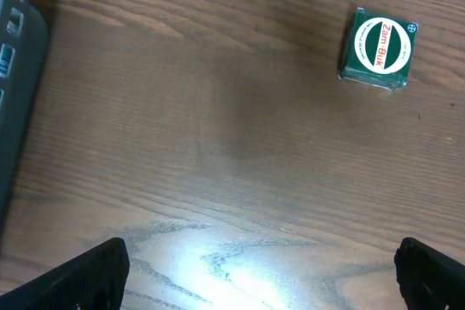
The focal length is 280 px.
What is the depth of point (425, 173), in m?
0.286
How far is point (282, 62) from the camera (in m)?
0.289
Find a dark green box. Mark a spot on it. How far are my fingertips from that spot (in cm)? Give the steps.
Where the fingertips would meet: at (257, 254), depth ≈ 9.5 cm
Dark green box: at (379, 50), depth ≈ 26.6 cm
Forward = object depth − fingertip depth = 26.6 − 9.5 = 17.1 cm
Right of the fingertips ≈ 11.5 cm
Down from the fingertips ≈ -13.5 cm
Straight-line distance = √(forward² + right² + down²) = √(17.1² + 11.5² + (-13.5)²) = 24.6 cm
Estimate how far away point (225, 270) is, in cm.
27.4
